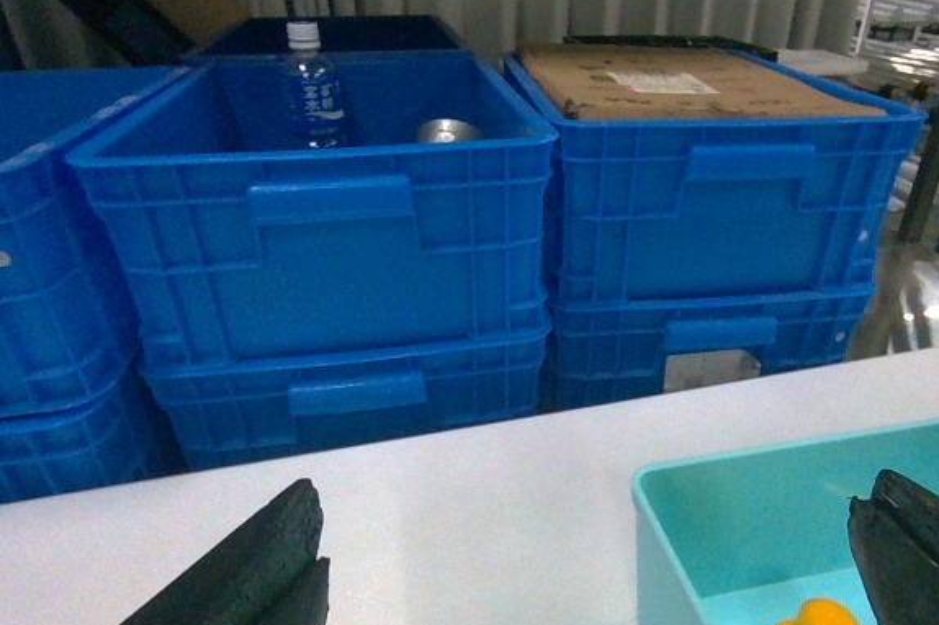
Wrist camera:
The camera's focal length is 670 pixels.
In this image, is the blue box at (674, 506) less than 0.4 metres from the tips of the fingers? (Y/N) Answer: Y.
